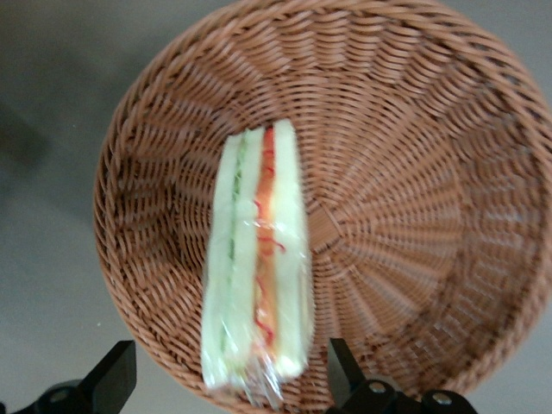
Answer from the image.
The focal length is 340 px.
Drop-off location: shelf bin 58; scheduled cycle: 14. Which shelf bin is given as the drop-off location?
The drop-off location is shelf bin 58.
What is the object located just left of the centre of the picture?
It is a sandwich in clear plastic wrapping.
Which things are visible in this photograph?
A wrapped sandwich, a round wicker basket and parts of a black gripper are visible.
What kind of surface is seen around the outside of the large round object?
A plain grey surface
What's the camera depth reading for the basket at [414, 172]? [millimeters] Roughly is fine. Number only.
235
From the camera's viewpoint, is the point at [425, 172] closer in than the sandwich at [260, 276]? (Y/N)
N
